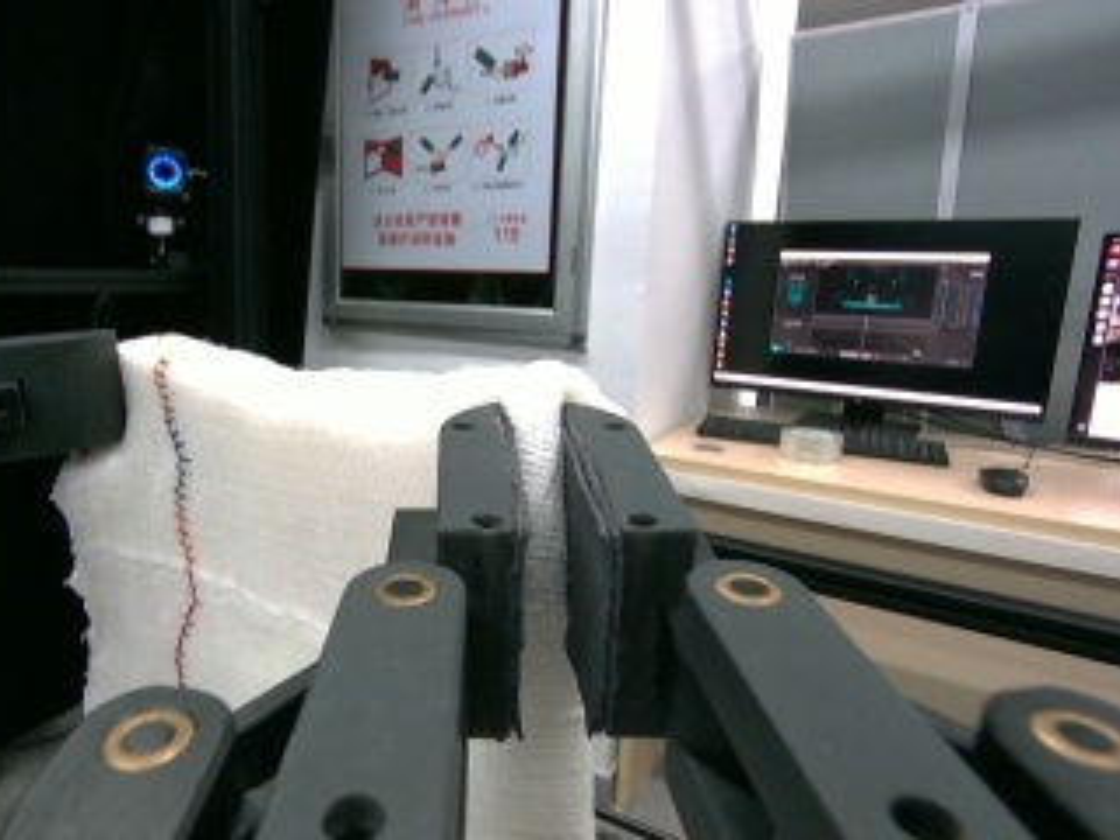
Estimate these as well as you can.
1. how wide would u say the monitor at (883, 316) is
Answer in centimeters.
35.7 centimeters
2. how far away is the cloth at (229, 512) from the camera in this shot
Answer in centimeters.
16.2 centimeters
